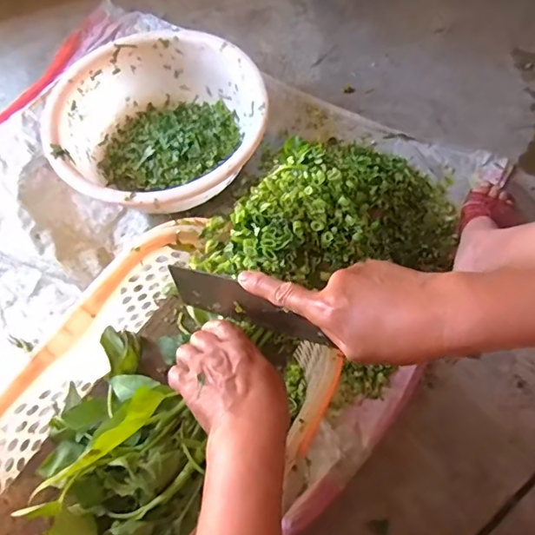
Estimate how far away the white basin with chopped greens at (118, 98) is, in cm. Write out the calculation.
Edges: (40, 118), (268, 118)
Real span ≈ 39.7 cm
Span in pixels = 268 - 40 = 228 px
Focal length ≈ 490 px
Distance from the camera = focal length · real span / span in pixels = 490 · 39.7 / 228 = 85.3 cm
